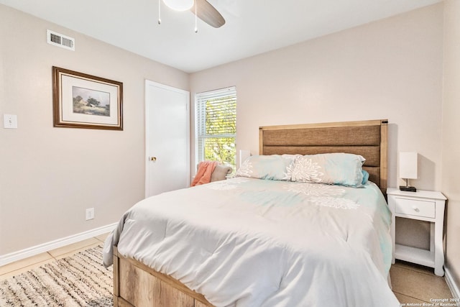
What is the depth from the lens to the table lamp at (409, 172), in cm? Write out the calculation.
Edge pixels: (408, 152), (408, 191)
True size across the line of sight ≈ 37.8 cm
Apparent size = 191 - 152 = 39 px
Focal length ≈ 220 px
Depth = focal length · true size / apparent size = 220 · 37.8 / 39 = 213.2 cm
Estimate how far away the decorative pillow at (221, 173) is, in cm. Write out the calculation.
Edge pixels: (212, 172), (231, 172)
True size across the line of sight ≈ 28.0 cm
Apparent size = 231 - 212 = 19 px
Depth = focal length · true size / apparent size = 220 · 28.0 / 19 = 324.2 cm
